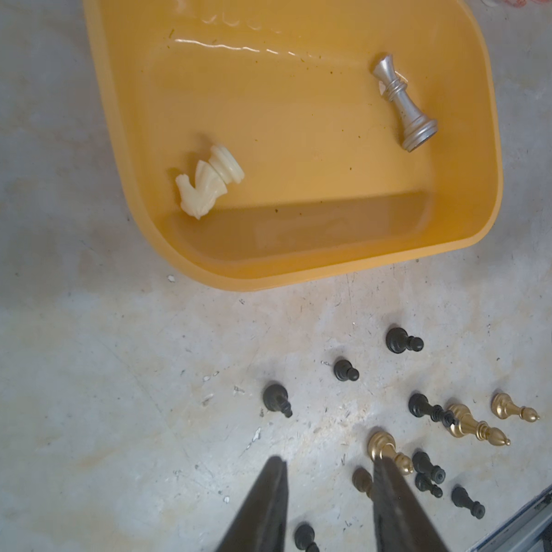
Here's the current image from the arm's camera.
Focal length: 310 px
Which way to the storage box seen at x=300, y=224 from the tool tip, left or right?
(A) right
(B) left
B
Give me the in-plane correction for aiming the gripper at the cream knight seen at x=206, y=182.
(A) left 6.7 centimeters / down 5.7 centimeters
(B) right 6.7 centimeters / down 5.7 centimeters
(C) left 6.7 centimeters / up 5.7 centimeters
(D) right 6.7 centimeters / up 5.7 centimeters
C
Report the storage box seen at x=300, y=224's offset above or below the gripper's aim line in the gripper's own frame.
(A) up 2.5 centimeters
(B) down 2.5 centimeters
A
Along the gripper's pointing direction, how far is the fingertip plane from the storage box seen at x=300, y=224?
(A) 10.1 centimeters
(B) 25.0 centimeters
(C) 15.9 centimeters
C
